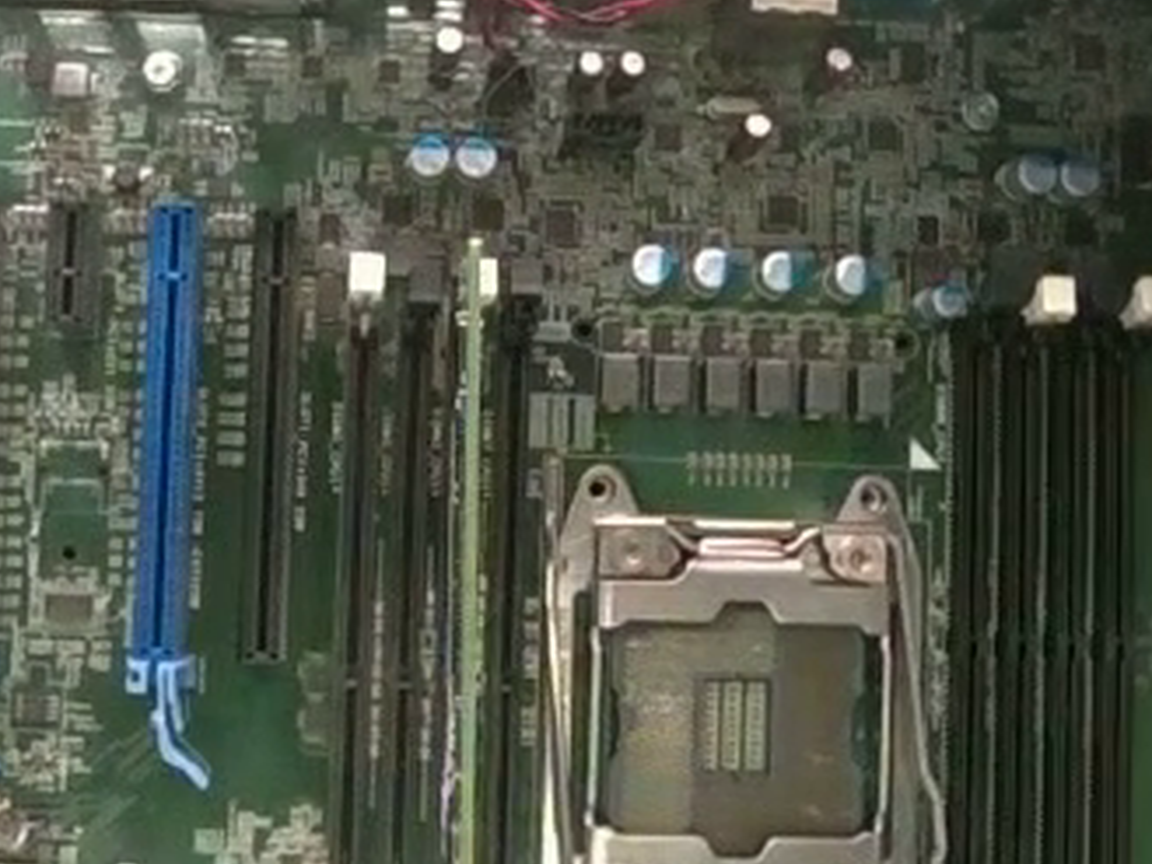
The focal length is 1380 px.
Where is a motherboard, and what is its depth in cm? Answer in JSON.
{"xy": [246, 494], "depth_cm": 27.6}
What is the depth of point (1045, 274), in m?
0.277
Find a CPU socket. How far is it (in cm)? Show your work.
Pixel: (737, 753)
Opposite edges: (547, 724), (922, 724)
Span in pixels = 922 - 547 = 375 px
Physical span ≈ 7.7 cm
Distance = focal length × physical span / span in pixels = 1380 × 7.7 / 375 = 28.3 cm
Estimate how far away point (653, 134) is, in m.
0.286
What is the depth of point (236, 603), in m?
0.279
